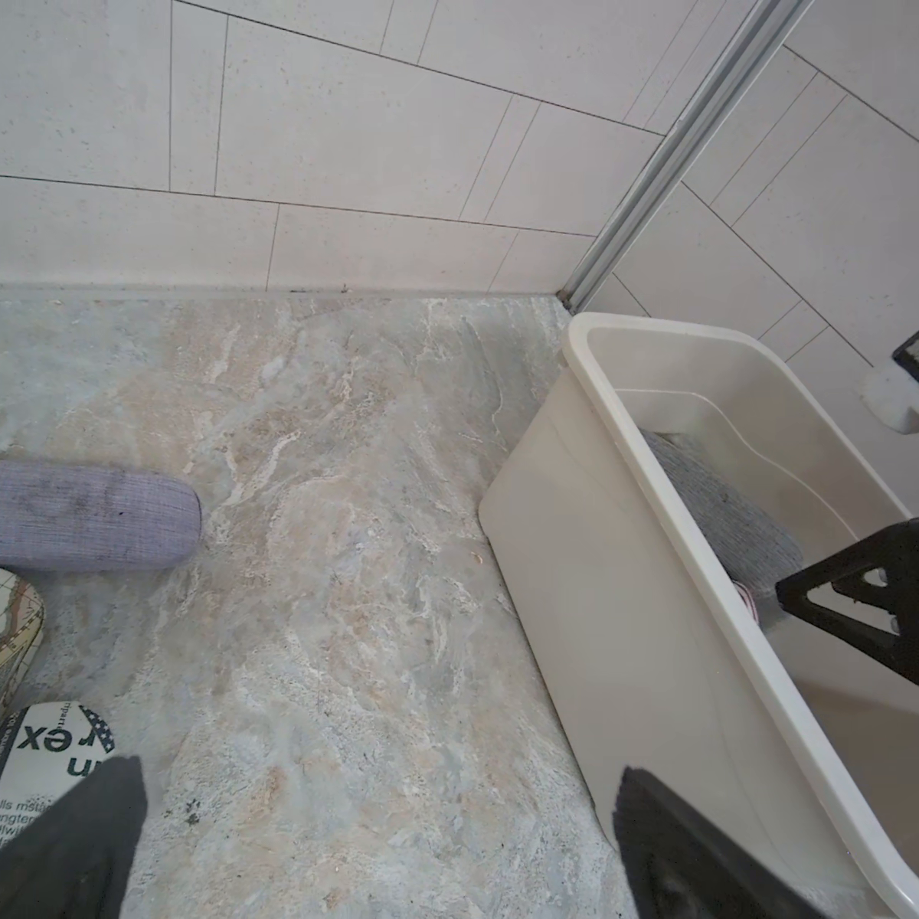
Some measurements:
distance from fingertips to the lilac fabric case at pixel (1, 511):
28.4cm
